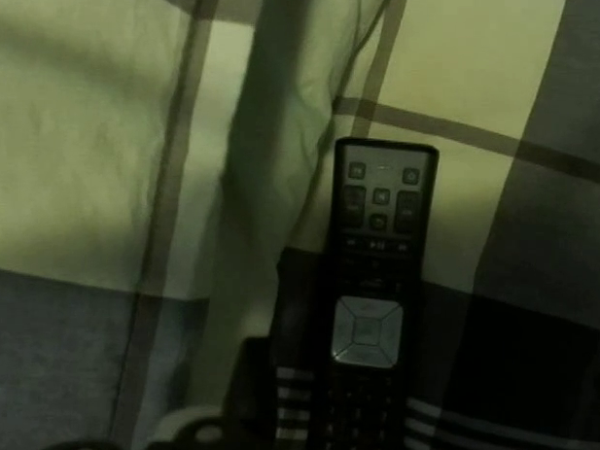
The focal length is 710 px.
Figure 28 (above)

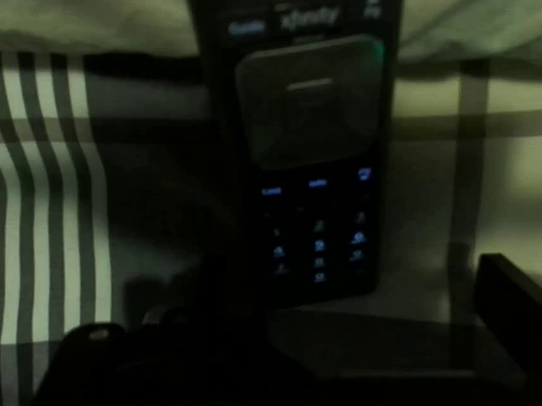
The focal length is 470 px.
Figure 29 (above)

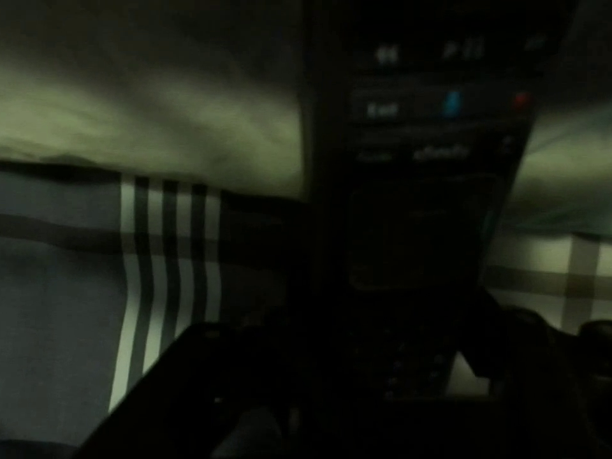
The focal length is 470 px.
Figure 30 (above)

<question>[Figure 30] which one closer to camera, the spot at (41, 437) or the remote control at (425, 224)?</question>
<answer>the remote control at (425, 224)</answer>
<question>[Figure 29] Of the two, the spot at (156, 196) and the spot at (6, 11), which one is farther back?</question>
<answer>the spot at (156, 196)</answer>
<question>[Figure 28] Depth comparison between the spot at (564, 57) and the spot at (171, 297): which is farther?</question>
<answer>the spot at (564, 57)</answer>
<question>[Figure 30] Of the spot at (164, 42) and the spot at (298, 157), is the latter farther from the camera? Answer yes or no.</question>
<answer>yes</answer>
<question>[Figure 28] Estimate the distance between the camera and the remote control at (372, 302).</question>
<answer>around 34.9 centimeters</answer>
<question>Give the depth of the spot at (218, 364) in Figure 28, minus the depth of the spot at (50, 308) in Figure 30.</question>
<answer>12.6 centimeters</answer>
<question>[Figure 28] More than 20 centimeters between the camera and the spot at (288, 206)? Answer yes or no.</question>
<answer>yes</answer>
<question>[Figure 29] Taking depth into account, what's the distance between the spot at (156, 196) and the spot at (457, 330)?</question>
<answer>around 11.8 centimeters</answer>
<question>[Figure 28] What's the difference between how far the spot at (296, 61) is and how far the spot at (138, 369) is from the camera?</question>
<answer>around 9.3 centimeters</answer>
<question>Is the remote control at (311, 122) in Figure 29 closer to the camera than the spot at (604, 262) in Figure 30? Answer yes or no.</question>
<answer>yes</answer>
